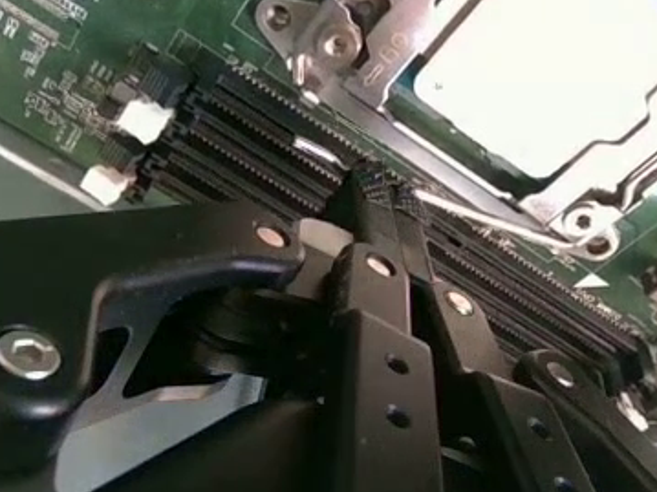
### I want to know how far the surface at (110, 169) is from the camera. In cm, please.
16.0 cm.

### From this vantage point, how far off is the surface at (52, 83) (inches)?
6.5 in.

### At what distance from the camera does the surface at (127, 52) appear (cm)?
15.9 cm.

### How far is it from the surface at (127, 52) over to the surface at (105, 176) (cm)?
2.8 cm.

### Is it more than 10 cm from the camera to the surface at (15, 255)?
Nope.

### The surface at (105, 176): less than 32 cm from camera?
Yep.

